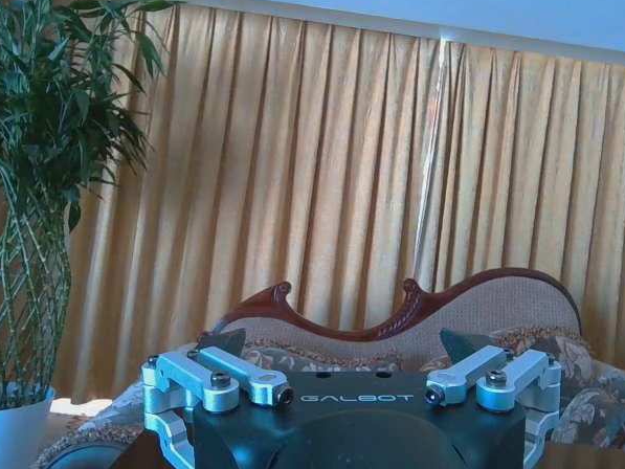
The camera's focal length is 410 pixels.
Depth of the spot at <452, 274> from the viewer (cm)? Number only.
239.5
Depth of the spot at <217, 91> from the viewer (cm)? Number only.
237.0
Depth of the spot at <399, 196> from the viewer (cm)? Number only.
235.7
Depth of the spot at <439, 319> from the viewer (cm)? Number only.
179.6
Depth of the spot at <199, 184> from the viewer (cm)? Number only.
235.5
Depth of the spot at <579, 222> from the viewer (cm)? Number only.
241.3
